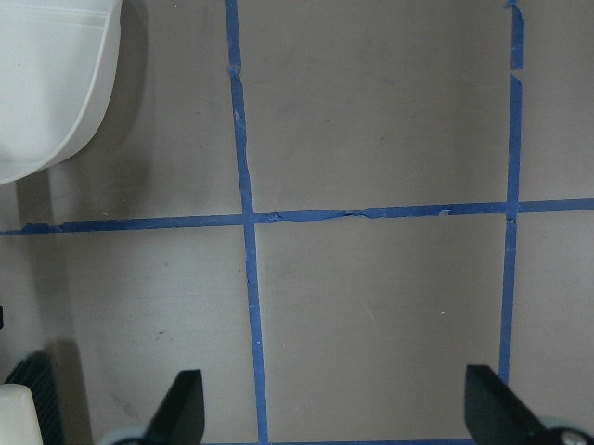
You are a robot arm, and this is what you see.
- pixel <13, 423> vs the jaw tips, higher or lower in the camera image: lower
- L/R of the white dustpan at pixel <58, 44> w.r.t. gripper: left
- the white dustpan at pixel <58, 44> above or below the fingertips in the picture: above
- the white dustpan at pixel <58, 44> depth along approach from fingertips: 23.3cm
